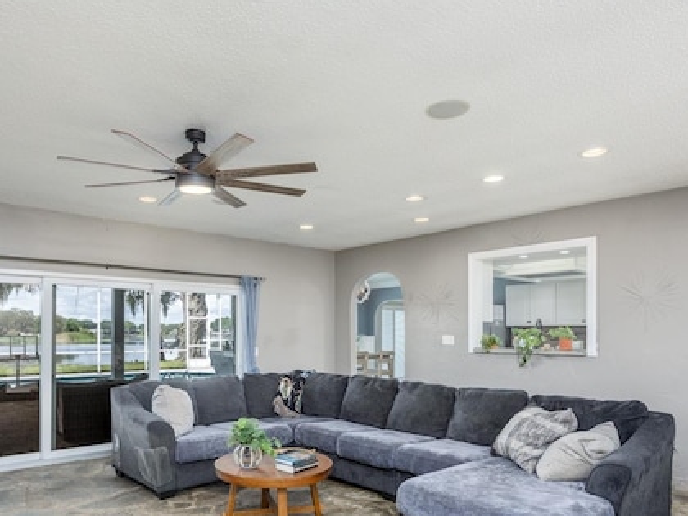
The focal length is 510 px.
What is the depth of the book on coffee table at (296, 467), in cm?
351.8
